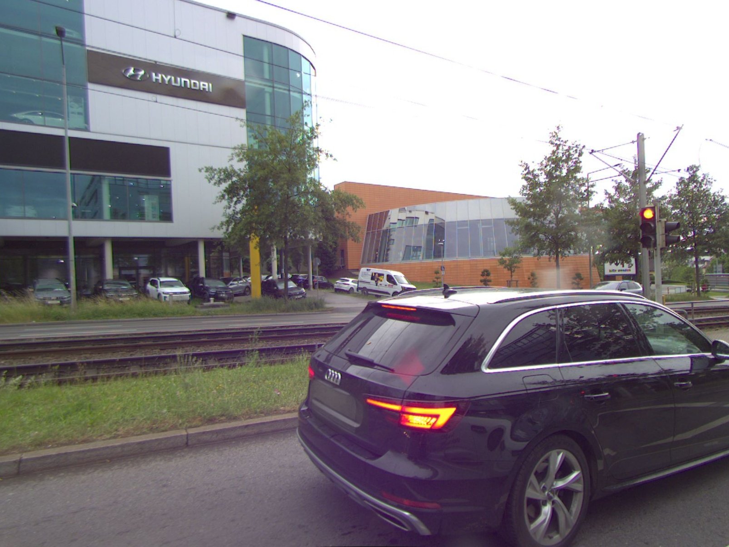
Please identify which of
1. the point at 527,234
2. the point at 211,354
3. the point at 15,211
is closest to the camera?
the point at 211,354

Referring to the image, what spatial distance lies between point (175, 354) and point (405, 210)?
2076 inches

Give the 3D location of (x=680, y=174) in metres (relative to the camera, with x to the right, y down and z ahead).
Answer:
(36.16, -10.90, 50.58)

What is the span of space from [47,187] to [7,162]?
2277 mm

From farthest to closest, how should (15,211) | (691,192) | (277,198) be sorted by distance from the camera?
1. (691,192)
2. (15,211)
3. (277,198)

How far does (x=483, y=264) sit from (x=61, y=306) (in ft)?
142

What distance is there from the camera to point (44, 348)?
928 cm

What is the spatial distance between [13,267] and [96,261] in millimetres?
5546

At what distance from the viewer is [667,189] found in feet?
166

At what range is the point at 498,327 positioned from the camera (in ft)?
8.59

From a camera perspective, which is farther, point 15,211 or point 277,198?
point 15,211

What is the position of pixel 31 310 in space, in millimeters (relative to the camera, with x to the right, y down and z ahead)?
(-14374, 1521, 19685)

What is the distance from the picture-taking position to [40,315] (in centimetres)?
1980

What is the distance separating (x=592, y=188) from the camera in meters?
36.3

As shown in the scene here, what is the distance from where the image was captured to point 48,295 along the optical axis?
24.8 meters

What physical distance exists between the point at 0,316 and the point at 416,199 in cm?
5963

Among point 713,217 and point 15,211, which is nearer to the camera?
point 15,211

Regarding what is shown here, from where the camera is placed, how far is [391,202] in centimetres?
6912

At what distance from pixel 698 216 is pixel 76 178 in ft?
184

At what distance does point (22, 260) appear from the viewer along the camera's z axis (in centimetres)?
3547

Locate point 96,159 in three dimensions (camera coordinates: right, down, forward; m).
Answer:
(-17.59, -7.20, 29.91)

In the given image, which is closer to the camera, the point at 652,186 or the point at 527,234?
the point at 527,234

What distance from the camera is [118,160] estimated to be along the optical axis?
100ft
